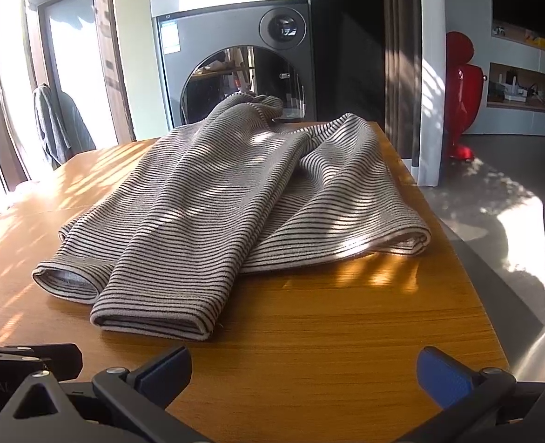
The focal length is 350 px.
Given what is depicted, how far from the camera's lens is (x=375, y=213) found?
255mm

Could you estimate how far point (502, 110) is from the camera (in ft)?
6.756

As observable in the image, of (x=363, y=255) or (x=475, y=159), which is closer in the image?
(x=363, y=255)

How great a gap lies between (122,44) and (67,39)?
10.92 inches

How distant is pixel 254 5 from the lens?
1182 millimetres

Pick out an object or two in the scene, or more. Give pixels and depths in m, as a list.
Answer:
- washing machine (244, 62): 1.283 m

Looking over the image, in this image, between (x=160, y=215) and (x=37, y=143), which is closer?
(x=160, y=215)

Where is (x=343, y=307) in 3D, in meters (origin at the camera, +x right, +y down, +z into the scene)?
(0.042, 0.051, 0.200)

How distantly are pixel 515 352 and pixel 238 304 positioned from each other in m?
0.792

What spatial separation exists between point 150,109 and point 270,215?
1.277 meters

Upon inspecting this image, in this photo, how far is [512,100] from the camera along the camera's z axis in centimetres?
213.4

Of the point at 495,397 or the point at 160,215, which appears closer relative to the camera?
the point at 495,397

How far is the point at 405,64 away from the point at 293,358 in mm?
1402

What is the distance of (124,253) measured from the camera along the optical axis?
9.18 inches

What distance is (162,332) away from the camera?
0.619ft

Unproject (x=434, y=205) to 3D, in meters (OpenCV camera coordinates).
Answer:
(0.639, -0.077, 1.278)

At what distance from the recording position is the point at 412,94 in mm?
1271

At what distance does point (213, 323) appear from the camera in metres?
0.184
